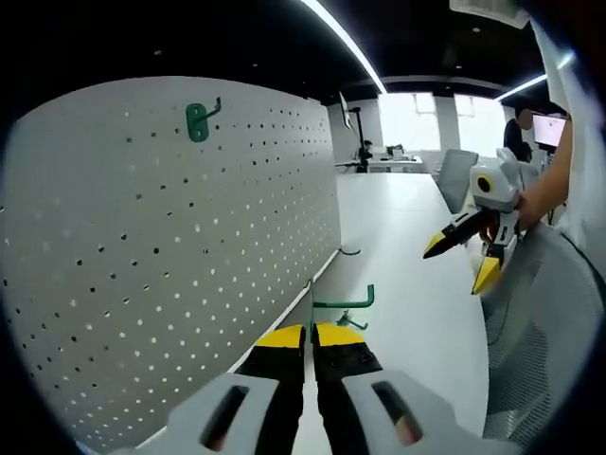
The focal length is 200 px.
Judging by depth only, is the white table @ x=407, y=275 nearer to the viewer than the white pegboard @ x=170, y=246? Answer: nope
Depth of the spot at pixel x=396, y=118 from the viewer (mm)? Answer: Estimated at 4252 millimeters.
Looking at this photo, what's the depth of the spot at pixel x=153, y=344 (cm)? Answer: Roughly 13.5 centimeters.
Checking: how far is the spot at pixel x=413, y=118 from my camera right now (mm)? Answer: Around 4049 millimeters.
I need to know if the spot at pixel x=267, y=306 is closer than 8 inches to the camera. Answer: nope
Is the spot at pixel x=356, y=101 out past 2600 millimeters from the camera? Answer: yep
